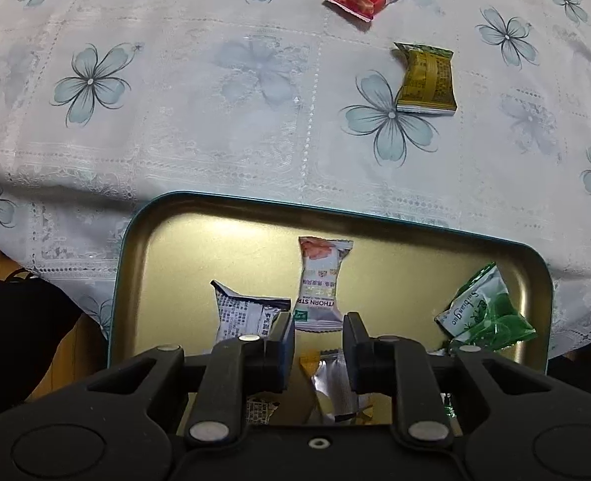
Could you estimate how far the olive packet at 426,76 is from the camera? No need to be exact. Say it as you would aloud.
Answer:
Two hundred fifty-five millimetres
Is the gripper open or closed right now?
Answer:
Open
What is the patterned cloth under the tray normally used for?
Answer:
Covering a table
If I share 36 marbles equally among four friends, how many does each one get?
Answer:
Each friend gets 9 marbles.
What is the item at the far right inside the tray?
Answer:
A green and white packet
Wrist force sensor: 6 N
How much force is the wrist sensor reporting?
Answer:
6 N
